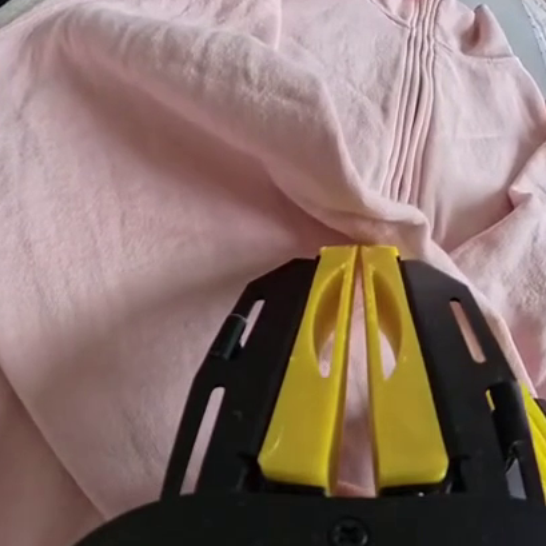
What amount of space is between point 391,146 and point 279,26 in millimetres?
141

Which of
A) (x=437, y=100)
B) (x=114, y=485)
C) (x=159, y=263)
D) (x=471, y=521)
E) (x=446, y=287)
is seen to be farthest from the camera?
(x=437, y=100)

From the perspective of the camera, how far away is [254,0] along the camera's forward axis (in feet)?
0.854

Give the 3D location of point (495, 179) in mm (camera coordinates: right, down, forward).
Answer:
(198, -83, 288)

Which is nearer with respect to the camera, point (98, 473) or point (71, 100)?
point (98, 473)

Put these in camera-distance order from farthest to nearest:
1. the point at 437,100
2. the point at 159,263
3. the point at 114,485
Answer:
the point at 437,100 > the point at 159,263 > the point at 114,485

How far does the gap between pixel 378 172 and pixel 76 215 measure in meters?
0.189

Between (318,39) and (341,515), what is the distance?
344 millimetres

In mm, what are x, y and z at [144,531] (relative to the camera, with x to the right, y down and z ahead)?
(-23, 42, 53)

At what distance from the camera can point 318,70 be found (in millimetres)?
272

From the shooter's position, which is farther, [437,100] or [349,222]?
[437,100]

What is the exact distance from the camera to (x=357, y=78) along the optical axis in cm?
28.2

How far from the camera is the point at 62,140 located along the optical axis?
191 mm

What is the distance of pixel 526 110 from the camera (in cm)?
35.4

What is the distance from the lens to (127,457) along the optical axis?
0.489ft

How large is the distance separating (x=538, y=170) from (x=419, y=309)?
34.2cm

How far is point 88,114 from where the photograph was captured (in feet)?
0.659

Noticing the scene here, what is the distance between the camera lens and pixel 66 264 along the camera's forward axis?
0.552 feet

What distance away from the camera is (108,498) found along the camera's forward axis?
14.0 centimetres

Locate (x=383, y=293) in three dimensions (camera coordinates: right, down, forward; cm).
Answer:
(3.2, 0.6, 10.5)

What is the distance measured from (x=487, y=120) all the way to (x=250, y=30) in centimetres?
25.4

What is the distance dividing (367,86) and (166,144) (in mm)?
180

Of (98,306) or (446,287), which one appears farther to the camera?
(98,306)
